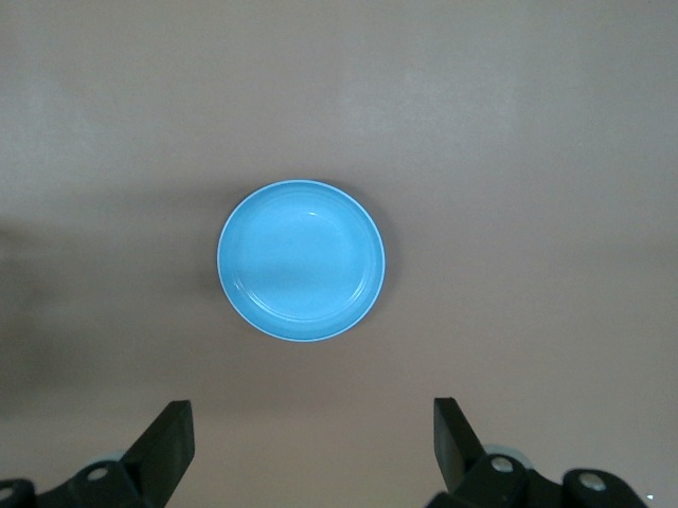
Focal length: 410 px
Q1. Can you tell how far the blue plate is from the camera, in centimetres?
A1. 50.0

Q2. Width of the blue plate greater than 25 cm? Return a boolean.
A2. false

